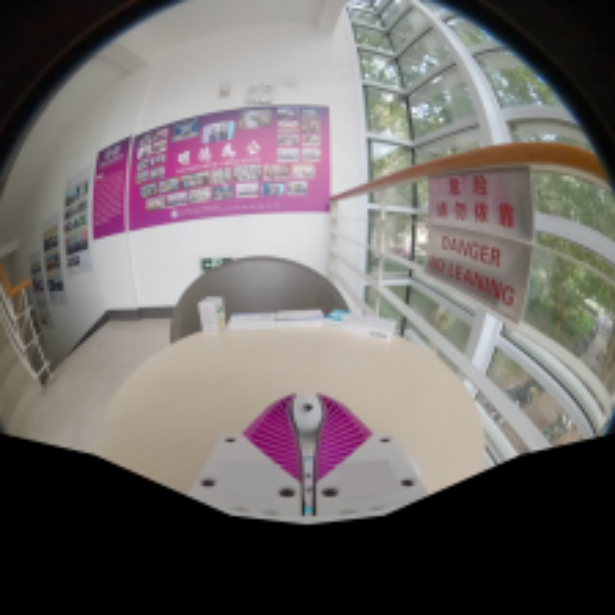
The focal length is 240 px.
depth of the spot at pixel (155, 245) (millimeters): 2134
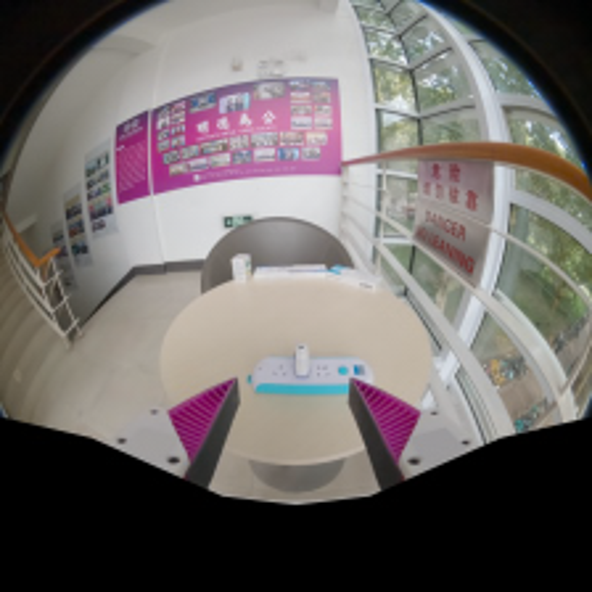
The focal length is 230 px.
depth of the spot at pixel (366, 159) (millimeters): 1241
